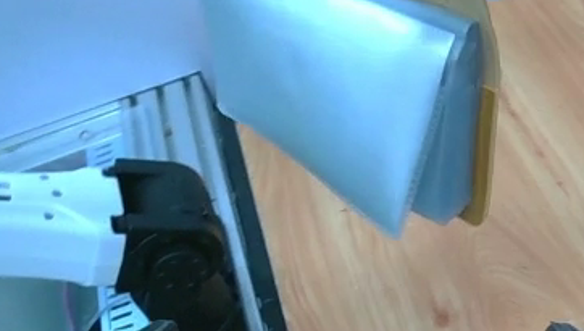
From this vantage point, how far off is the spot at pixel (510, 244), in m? Approx. 0.531 metres.
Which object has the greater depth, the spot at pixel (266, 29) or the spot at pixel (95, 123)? The spot at pixel (95, 123).
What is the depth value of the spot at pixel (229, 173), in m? Approx. 0.689 metres.
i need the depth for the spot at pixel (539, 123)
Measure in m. Approx. 0.608 metres.
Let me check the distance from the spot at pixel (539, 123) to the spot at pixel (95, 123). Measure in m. Approx. 0.452 metres.
